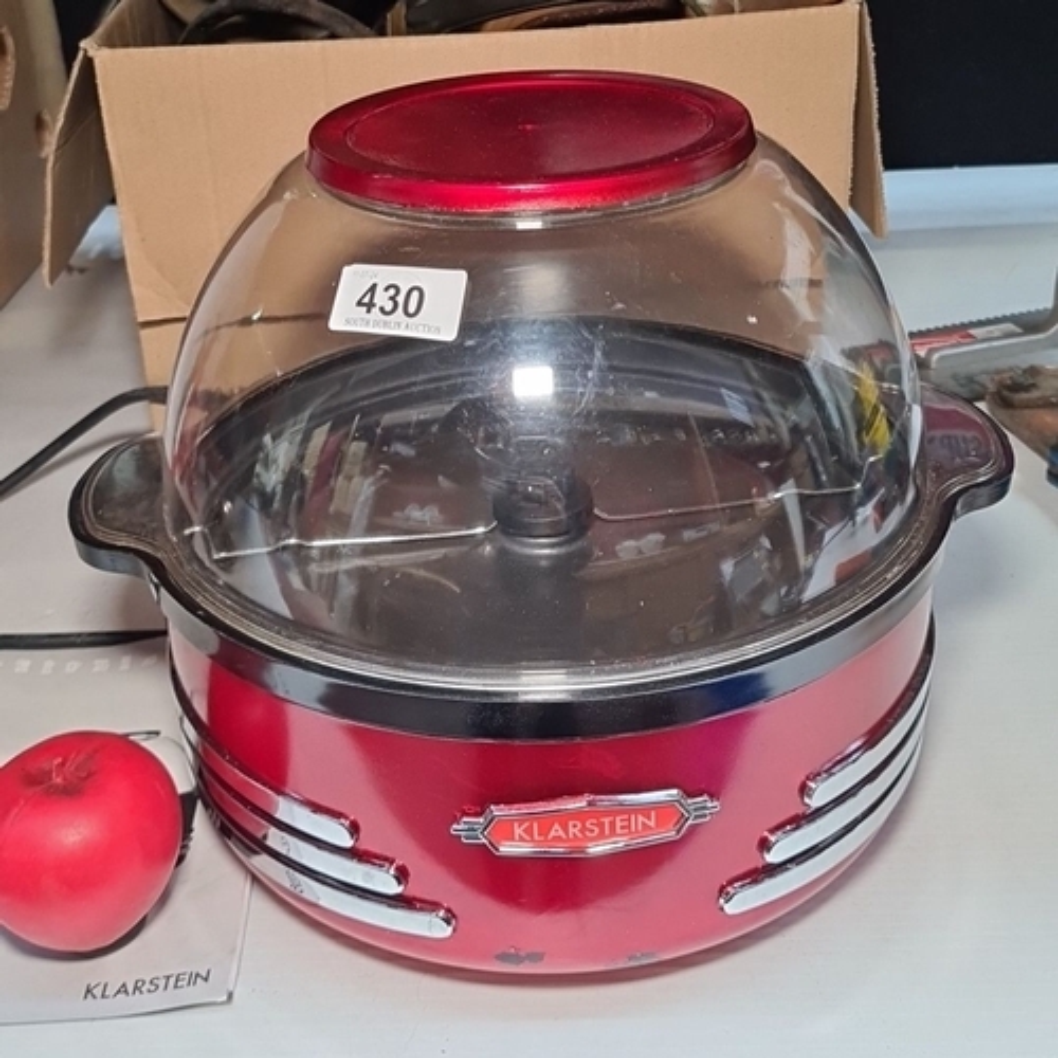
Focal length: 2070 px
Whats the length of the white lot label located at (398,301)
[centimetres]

4.4

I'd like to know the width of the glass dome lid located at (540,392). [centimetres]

27.7

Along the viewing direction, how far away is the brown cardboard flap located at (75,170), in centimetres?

100.0

